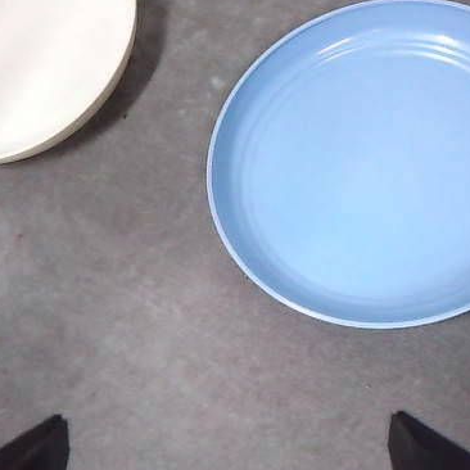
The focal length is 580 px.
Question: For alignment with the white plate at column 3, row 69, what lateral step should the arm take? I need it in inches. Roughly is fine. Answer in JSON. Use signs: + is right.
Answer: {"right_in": -7}

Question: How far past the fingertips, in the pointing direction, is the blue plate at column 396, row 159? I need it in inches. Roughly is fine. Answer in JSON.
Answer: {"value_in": 9}

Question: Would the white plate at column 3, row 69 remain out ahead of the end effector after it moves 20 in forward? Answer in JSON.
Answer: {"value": false}

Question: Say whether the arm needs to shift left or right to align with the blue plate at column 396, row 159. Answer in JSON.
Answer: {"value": "right"}

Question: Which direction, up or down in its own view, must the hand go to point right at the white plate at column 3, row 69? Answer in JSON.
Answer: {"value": "up"}

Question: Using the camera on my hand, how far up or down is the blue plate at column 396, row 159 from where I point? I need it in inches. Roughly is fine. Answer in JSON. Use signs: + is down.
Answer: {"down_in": -1}

